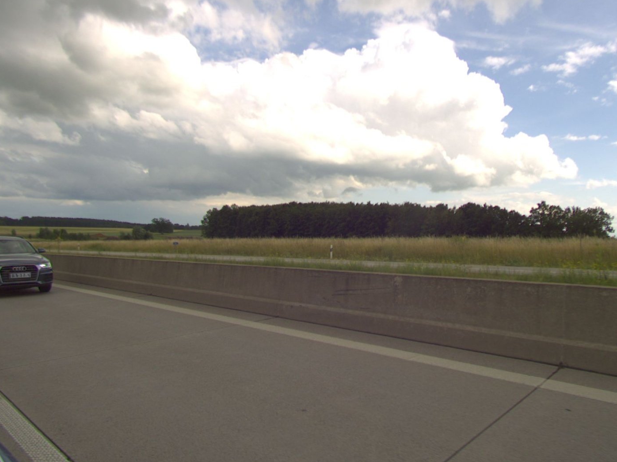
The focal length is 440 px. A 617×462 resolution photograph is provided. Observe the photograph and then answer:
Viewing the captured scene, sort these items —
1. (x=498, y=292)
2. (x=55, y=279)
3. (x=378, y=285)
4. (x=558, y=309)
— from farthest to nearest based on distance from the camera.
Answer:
(x=55, y=279) → (x=378, y=285) → (x=498, y=292) → (x=558, y=309)

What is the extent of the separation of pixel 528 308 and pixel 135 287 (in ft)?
34.4

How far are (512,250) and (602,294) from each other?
81.1 feet

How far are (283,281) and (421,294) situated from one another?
9.64 feet

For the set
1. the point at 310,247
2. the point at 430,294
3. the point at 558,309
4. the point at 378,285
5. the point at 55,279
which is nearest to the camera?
the point at 558,309

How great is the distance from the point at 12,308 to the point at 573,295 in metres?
11.0

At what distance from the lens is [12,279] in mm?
15671

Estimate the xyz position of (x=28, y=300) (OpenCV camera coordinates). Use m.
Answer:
(-6.85, 1.67, 11.48)

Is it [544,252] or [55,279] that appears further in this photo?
[544,252]

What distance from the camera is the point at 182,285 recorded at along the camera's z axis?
10803 mm

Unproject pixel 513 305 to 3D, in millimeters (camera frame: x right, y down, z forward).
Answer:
(2515, 891, 5219)

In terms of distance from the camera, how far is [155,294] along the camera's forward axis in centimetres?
1153

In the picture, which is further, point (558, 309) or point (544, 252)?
point (544, 252)

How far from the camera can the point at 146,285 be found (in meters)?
12.1

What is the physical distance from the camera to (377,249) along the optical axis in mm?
34507

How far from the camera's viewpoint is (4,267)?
1521 centimetres

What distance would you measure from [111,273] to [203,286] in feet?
17.0

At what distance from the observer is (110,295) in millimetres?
12179

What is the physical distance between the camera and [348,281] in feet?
23.5

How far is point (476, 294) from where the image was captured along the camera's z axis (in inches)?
222

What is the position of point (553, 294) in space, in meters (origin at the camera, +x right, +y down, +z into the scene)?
(2.86, 0.72, 4.93)

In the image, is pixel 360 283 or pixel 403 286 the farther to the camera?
pixel 360 283

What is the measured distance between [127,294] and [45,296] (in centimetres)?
213
